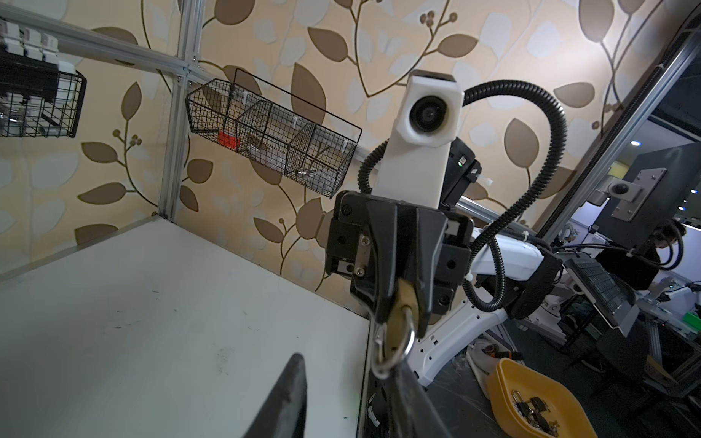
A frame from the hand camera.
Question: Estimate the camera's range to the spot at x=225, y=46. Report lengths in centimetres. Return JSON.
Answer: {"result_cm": 66.6}

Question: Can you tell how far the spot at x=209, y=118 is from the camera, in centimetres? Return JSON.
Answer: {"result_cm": 63.1}

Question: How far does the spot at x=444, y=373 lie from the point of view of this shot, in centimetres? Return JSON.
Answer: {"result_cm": 70.2}

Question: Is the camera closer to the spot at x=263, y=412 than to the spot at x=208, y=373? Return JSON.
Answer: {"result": true}

